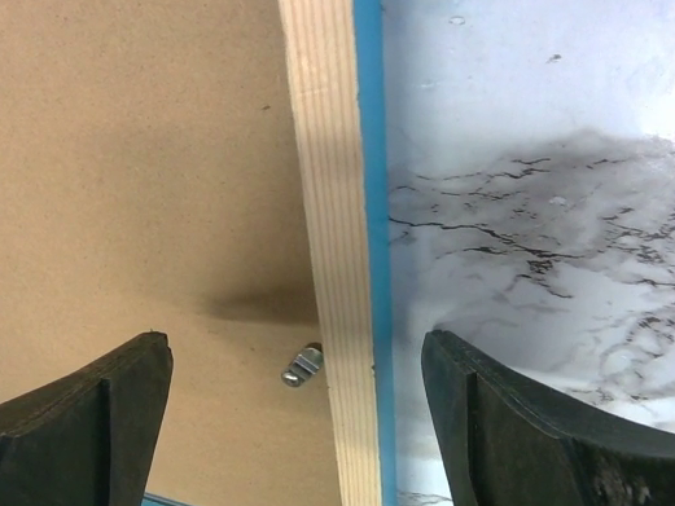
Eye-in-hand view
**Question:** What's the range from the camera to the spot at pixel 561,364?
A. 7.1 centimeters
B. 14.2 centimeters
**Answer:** B

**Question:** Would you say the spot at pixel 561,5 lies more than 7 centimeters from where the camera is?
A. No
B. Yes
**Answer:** B

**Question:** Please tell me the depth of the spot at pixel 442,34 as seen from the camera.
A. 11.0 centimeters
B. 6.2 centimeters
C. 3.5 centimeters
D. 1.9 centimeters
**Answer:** A

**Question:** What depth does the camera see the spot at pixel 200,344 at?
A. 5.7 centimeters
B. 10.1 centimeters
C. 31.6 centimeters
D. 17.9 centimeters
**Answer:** D

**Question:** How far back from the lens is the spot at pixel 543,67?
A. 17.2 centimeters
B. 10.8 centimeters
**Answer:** B

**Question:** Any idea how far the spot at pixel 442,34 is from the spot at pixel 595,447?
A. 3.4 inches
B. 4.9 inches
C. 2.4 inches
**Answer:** A

